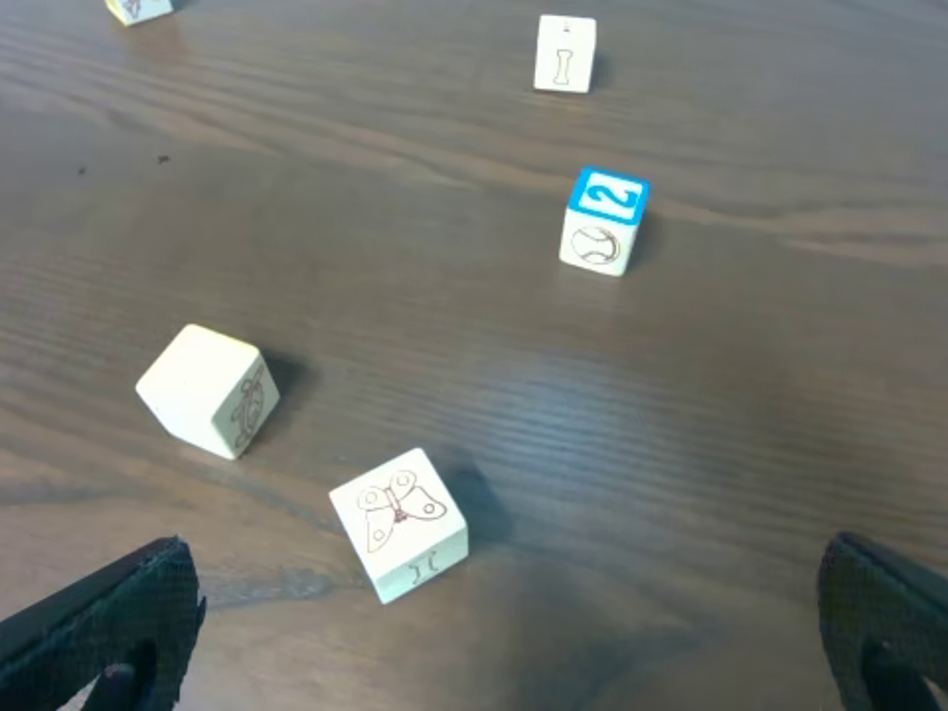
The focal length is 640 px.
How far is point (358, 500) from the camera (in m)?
0.184
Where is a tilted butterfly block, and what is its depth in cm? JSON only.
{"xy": [399, 522], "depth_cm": 18.1}
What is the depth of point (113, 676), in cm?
8.5
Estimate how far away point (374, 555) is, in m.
0.176
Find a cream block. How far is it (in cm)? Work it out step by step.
Position in the image: (210, 388)
Opposite edges: (161, 354), (261, 423)
Size in the image = √((261 - 161)² + (423 - 354)²) = 121 px
Actual size ≈ 4.0 cm
Distance from the camera = focal length · actual size / size in the image = 640 · 4.0 / 121 = 21.2 cm
